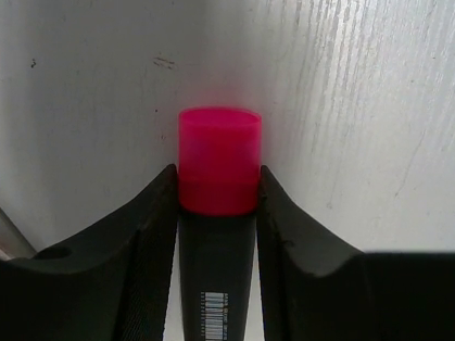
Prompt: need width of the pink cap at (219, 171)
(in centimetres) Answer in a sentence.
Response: For the pink cap at (219, 171), the width is 2.5 centimetres.

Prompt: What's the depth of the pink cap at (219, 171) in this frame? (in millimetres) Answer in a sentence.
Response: The depth of the pink cap at (219, 171) is 128 millimetres.

